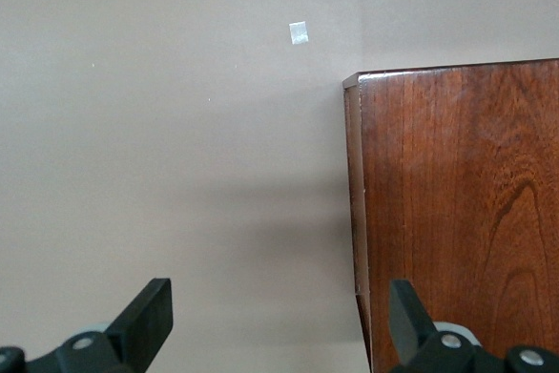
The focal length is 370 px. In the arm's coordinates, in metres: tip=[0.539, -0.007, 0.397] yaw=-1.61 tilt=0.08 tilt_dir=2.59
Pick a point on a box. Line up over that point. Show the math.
Box: at (483, 202)
Spot straight below the gripper: (308, 147)
Offset right in the picture ≈ 0.176 m
Offset up in the picture ≈ -0.023 m
Picture right, in the arm's axes = (cos(yaw), sin(yaw)) = (cos(-1.61), sin(-1.61)) = (-0.039, -0.999)
Picture up, in the arm's axes = (-sin(yaw), cos(yaw)) = (0.999, -0.039)
Move = offset right × picture right + offset up × picture up = 0.176 × (-0.039, -0.999) + (-0.023) × (0.999, -0.039) = (-0.030, -0.175) m
Target = tip + move = (0.539, -0.007) + (-0.030, -0.175) = (0.509, -0.182) m
Distance to move = √((-0.030)² + (-0.175)²) = 0.178 m
Already lined up (within 0.02 m)? 0.178 ≥ 0.02, so no
